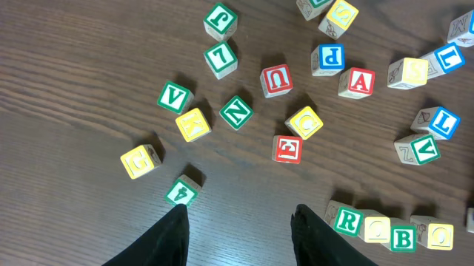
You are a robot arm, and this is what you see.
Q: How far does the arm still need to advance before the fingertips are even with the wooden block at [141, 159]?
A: 16.1 cm
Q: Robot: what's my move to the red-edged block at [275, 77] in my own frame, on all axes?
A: right 4.3 cm; up 0.8 cm; forward 20.9 cm
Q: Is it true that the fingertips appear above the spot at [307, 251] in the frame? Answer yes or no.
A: yes
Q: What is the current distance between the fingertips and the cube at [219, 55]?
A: 22.2 cm
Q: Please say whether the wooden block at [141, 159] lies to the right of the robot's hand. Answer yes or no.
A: no
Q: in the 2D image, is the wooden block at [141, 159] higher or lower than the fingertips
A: higher
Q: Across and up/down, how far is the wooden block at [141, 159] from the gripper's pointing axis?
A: left 11.1 cm; down 7.6 cm
